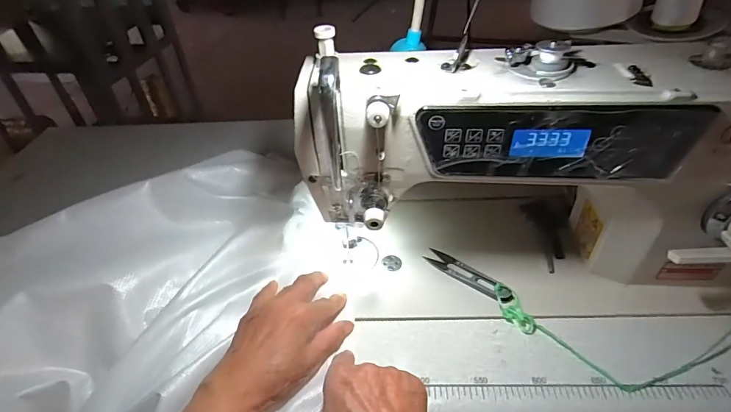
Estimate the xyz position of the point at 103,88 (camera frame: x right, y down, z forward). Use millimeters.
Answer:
(-983, -440, 1547)

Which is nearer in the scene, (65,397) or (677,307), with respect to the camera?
(65,397)

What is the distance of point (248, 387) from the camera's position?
0.31m

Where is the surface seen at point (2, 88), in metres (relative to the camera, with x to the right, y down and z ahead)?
(-1.507, -0.487, 1.712)

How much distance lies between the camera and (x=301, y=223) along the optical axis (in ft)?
1.55

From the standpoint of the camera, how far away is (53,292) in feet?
1.16

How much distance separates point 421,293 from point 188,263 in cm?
24.1

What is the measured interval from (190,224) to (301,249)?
0.395 feet

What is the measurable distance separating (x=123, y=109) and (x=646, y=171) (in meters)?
1.76

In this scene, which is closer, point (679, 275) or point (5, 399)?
point (5, 399)

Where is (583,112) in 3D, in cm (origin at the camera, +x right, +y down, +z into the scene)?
(15.6, -6.6, 29.5)

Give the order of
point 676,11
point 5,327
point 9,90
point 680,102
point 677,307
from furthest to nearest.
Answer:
1. point 9,90
2. point 676,11
3. point 677,307
4. point 5,327
5. point 680,102

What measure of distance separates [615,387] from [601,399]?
17mm

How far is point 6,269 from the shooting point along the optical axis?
35.8cm

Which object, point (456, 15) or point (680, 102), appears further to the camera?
point (456, 15)

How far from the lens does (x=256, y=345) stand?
332 mm

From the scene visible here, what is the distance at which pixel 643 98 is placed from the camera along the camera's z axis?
11.40 inches

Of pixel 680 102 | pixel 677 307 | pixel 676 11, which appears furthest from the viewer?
pixel 676 11

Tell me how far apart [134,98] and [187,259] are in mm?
1516

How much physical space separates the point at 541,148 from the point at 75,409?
0.43 meters

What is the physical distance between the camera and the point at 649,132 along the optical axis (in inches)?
11.86

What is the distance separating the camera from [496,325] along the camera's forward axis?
39.3 centimetres

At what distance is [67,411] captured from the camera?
33.2cm
